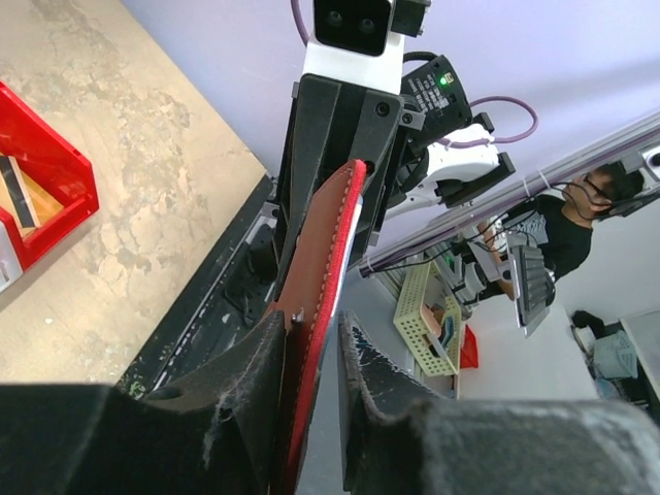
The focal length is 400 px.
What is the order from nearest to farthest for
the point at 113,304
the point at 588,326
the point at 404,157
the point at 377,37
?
the point at 377,37 < the point at 404,157 < the point at 113,304 < the point at 588,326

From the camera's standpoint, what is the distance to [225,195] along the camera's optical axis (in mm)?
721

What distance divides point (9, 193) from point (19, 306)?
0.122 meters

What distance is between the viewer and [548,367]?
2871mm

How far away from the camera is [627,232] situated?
98.14 inches

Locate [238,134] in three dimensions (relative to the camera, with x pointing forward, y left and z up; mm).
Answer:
(864, 208, 251)

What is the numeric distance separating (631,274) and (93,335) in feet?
10.442

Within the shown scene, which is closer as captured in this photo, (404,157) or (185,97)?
(404,157)

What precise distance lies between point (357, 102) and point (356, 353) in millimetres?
167

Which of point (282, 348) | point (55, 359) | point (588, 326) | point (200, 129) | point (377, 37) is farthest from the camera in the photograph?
point (588, 326)

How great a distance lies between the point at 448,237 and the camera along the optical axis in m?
0.896

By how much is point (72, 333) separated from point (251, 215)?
1.264 ft

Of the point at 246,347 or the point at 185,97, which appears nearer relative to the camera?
the point at 246,347

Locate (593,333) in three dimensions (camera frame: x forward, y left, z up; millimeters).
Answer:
(2947, -1919, -613)

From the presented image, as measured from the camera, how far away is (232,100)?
2.695ft

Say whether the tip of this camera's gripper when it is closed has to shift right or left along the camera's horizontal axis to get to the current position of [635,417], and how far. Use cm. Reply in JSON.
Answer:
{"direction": "right", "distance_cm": 3.3}

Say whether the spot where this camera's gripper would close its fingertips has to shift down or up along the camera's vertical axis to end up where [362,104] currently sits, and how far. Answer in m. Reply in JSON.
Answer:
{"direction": "up", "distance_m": 0.107}

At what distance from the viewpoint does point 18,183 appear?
16.95 inches

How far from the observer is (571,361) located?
2.798 metres

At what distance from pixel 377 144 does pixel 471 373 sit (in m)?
3.457

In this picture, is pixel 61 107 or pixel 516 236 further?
pixel 516 236

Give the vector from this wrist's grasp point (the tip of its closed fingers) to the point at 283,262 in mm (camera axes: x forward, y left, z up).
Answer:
(50, 17, 19)

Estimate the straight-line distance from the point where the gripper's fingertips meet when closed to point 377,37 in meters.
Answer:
0.161

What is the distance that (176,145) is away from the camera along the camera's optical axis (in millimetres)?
672

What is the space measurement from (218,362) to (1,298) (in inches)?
16.67

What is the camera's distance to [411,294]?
3.488 ft

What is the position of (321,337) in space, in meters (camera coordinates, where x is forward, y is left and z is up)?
(0.119, 0.004, -0.026)
